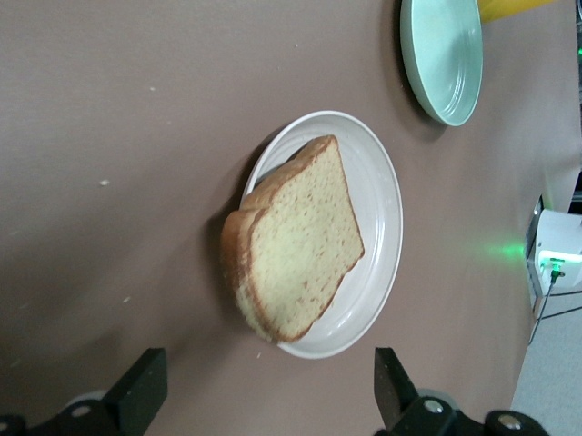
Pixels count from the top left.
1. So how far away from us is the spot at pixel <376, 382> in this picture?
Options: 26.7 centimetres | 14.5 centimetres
14.5 centimetres
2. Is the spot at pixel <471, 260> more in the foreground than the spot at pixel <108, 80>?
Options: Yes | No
No
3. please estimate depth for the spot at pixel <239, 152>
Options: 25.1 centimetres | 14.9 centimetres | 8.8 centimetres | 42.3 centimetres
25.1 centimetres
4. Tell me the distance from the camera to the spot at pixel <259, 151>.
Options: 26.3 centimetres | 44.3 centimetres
26.3 centimetres
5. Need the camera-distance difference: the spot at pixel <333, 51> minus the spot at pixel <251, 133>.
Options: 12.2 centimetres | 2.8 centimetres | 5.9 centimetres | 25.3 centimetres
5.9 centimetres
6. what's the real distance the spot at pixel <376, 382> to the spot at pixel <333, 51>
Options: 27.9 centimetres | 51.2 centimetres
27.9 centimetres
